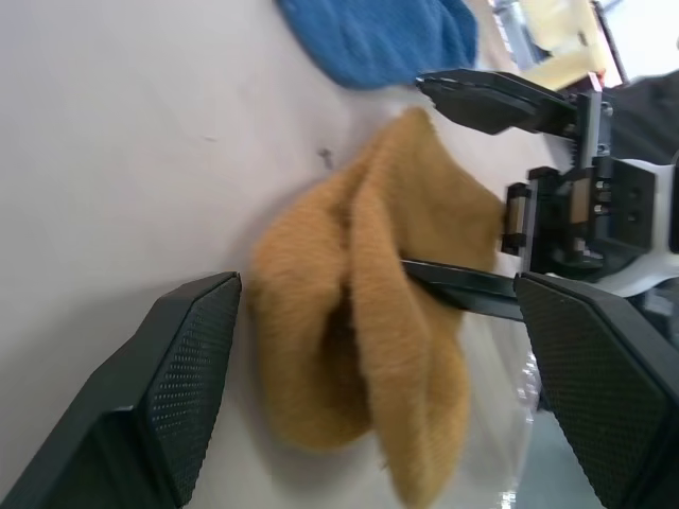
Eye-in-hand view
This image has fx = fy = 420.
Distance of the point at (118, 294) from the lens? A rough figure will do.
8 cm
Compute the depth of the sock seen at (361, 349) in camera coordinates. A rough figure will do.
10 cm
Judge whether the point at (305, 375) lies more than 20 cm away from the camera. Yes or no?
no
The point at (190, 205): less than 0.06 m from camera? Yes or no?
no
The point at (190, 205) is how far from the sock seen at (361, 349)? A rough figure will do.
5 cm
